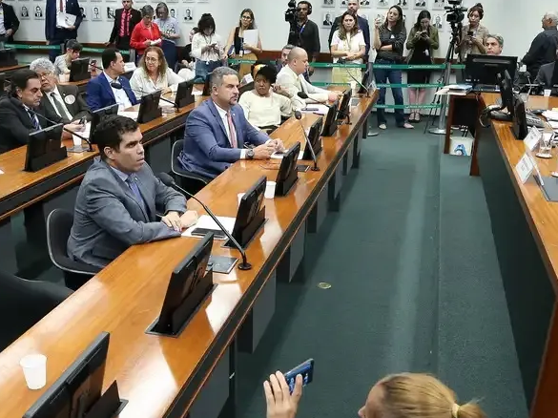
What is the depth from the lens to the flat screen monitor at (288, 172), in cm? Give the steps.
Opposite edges: (298, 142), (276, 196)
True size across the view ≈ 32.0 cm
Apparent size = √((298 − 276)² + (196 − 142)²) = 58 px
Focal length ≈ 600 px
Depth = focal length × true size / apparent size = 600 × 32.0 / 58 = 331.0 cm
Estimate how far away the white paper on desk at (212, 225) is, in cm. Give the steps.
Opposite edges: (182, 232), (233, 229)
True size across the view ≈ 23.7 cm
Apparent size = √((233 − 182)² + (232 − 229)²) = 51 px
Depth = focal length × true size / apparent size = 600 × 23.7 / 51 = 278.8 cm
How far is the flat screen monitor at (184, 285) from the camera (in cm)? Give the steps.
Opposite edges: (212, 245), (147, 330)
True size across the view ≈ 34.2 cm
Apparent size = √((212 − 147)² + (330 − 245)²) = 107 px
Depth = focal length × true size / apparent size = 600 × 34.2 / 107 = 191.8 cm
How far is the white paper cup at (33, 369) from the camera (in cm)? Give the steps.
Opposite edges: (33, 353), (33, 390)
True size across the view ≈ 9.9 cm
Apparent size = 390 − 353 = 37 px
Depth = focal length × true size / apparent size = 600 × 9.9 / 37 = 160.5 cm
